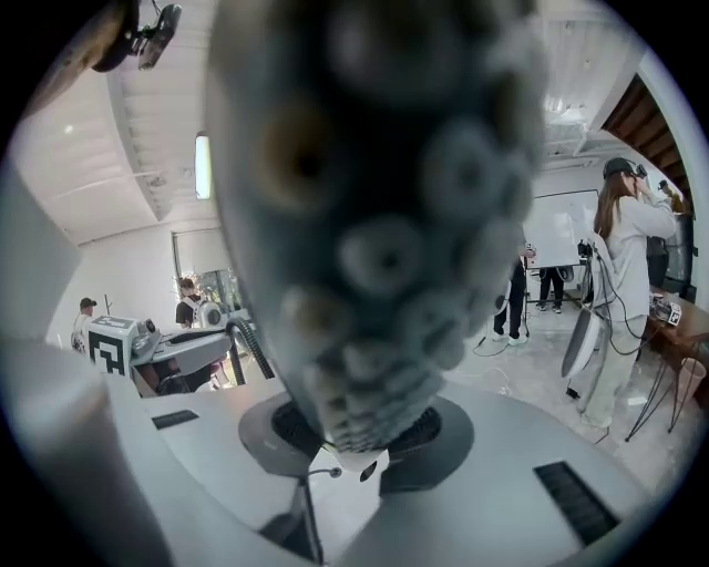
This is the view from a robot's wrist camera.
<question>Order the surface at (507,338) and the surface at (206,256) by distance to the camera: which is closest? Return JSON.</question>
<answer>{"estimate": "surface at (507,338)"}</answer>
<question>Order the surface at (211,259) and the surface at (234,307) by distance to the camera: which is closest? Return JSON.</question>
<answer>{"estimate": "surface at (211,259)"}</answer>
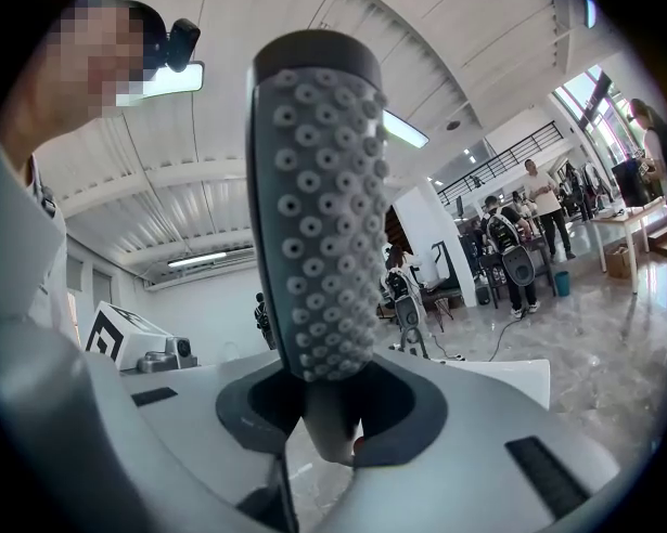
<question>Order the surface at (244,340) and the surface at (452,295) by distance to the camera: which is closest? Return JSON.</question>
<answer>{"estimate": "surface at (452,295)"}</answer>
<question>Order the surface at (206,173) and the surface at (445,314) by distance to the camera: which is closest? Return JSON.</question>
<answer>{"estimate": "surface at (206,173)"}</answer>
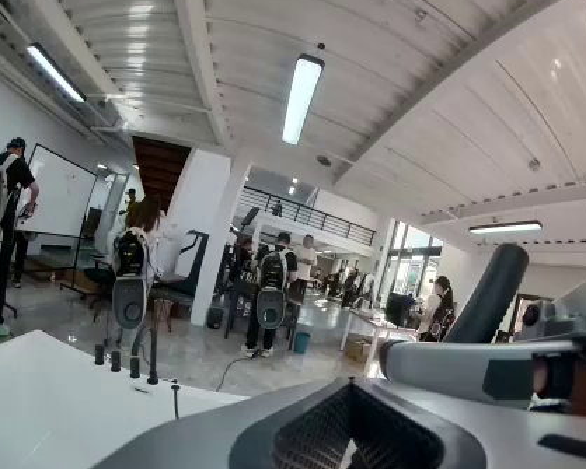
<question>Order the surface at (432,146) and the surface at (390,177) by distance to the camera: which is closest? Return JSON.</question>
<answer>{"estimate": "surface at (432,146)"}</answer>
<question>Order the surface at (233,321) and the surface at (166,357) by distance to the camera: which is closest? Return JSON.</question>
<answer>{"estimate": "surface at (166,357)"}</answer>
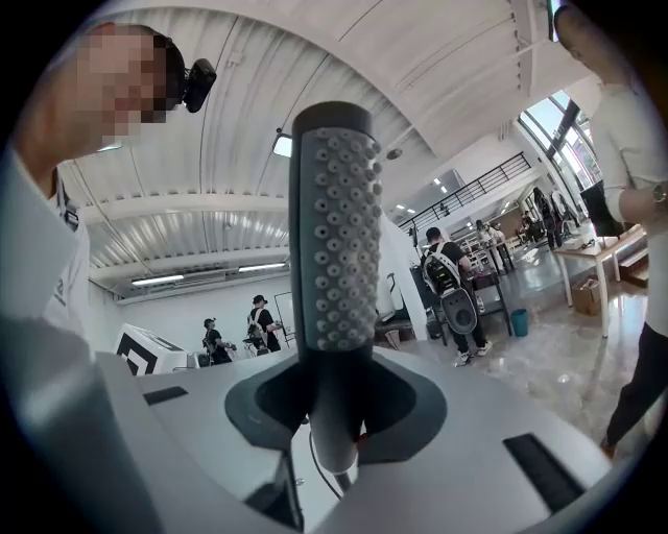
<question>Order the surface at (480,229) and the surface at (480,321) by distance to the camera: which is closest? Return JSON.</question>
<answer>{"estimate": "surface at (480,321)"}</answer>
<question>Order the surface at (257,212) and the surface at (224,272) by distance to the camera: which is closest? Return JSON.</question>
<answer>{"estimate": "surface at (257,212)"}</answer>
